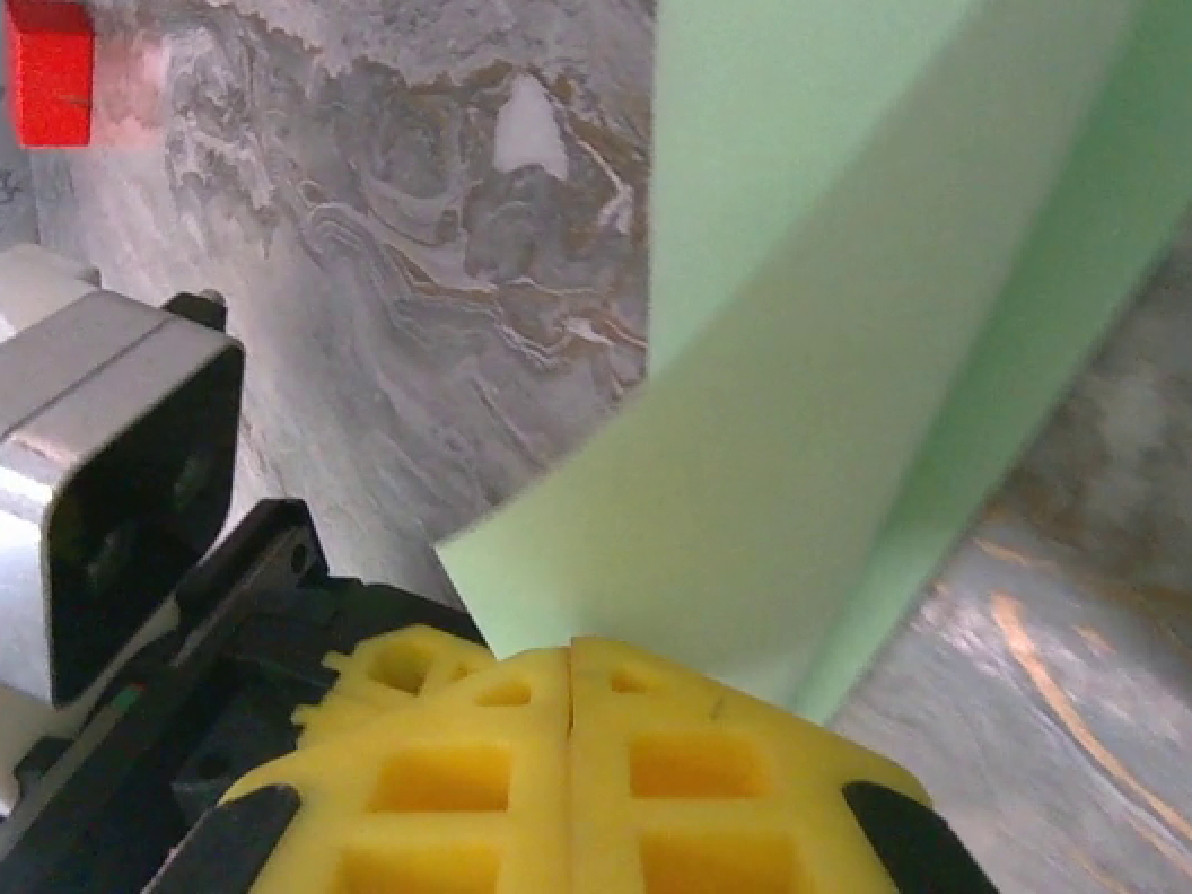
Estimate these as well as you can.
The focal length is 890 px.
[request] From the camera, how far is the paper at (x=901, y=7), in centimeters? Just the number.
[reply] 9.9
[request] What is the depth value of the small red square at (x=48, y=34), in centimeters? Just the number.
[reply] 37.7
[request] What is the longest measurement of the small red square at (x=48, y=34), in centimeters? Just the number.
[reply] 6.4
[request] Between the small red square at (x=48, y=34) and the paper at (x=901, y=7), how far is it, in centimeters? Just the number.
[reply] 39.3
